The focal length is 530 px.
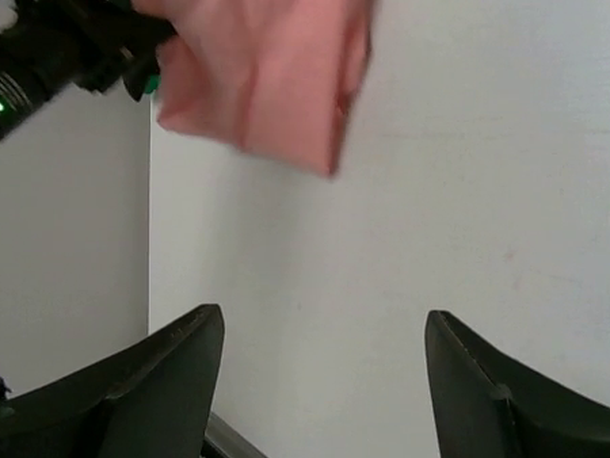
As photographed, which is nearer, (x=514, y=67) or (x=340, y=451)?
(x=514, y=67)

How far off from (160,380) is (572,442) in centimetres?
7.5

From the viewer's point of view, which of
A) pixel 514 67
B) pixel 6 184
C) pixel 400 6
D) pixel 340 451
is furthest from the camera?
pixel 6 184

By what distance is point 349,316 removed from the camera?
0.511m

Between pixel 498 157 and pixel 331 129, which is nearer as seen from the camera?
pixel 498 157

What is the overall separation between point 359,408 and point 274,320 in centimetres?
16.3

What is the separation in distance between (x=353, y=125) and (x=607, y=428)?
1.504 ft

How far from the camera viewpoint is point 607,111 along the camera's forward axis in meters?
0.312

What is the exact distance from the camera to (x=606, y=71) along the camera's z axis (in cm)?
31.4

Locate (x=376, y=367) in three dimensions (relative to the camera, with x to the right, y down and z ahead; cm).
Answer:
(6.6, 12.8, 47.9)

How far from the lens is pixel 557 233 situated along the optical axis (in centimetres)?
33.7

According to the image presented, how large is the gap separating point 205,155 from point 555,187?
20.57 inches

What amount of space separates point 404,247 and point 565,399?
37.2cm

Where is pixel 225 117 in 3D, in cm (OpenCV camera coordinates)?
(-8.1, -11.5, 56.3)

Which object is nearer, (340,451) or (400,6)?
(400,6)

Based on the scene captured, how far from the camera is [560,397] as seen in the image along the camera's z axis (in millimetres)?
80

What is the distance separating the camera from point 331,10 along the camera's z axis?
46.9 centimetres

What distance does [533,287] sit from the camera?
351 millimetres

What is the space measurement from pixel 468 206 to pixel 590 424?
345mm

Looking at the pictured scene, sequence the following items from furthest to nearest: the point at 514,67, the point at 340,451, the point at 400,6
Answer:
the point at 340,451 → the point at 400,6 → the point at 514,67

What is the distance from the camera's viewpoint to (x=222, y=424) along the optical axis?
2.408 ft

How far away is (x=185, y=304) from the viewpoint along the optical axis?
827 millimetres

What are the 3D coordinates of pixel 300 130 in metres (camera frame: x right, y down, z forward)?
(-0.004, -0.095, 0.525)
